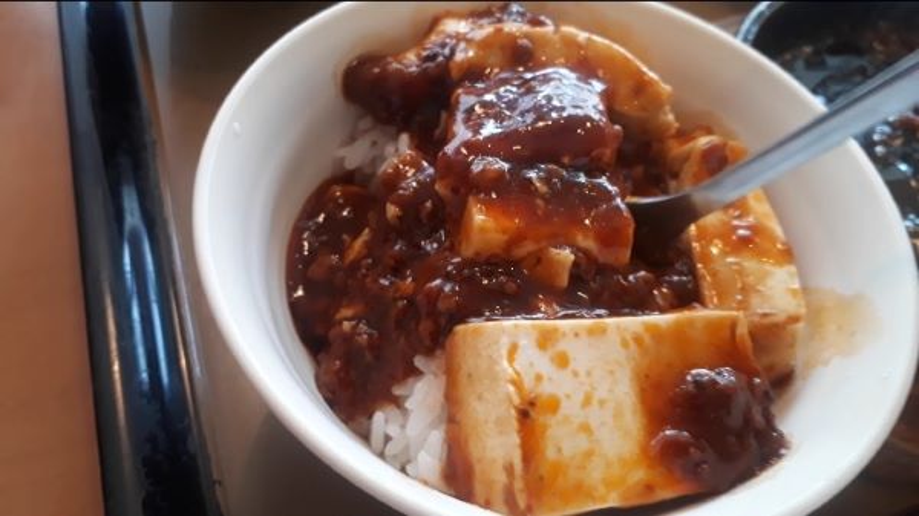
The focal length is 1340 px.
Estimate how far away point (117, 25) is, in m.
0.31
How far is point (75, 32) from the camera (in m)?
0.30
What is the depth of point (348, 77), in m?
0.26
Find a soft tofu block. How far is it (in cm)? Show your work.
Position in the image: (752, 277)
Endpoints: (725, 209), (791, 374)
Span in pixels = √((791 − 725)² + (374 − 209)²) = 178 px
Actual span ≈ 3.2 cm
Distance = focal length × actual span ÷ span in pixels = 1340 × 3.2 ÷ 178 = 24.1 cm
